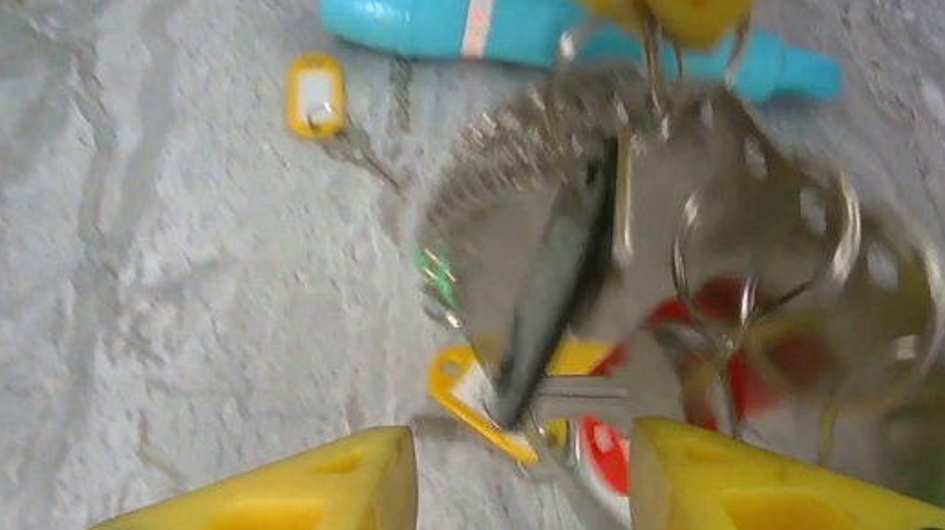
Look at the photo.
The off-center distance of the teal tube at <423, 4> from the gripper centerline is 1.5 inches to the left.
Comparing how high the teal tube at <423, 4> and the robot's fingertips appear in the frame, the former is higher.
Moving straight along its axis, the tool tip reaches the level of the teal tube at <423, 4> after 8.9 inches.
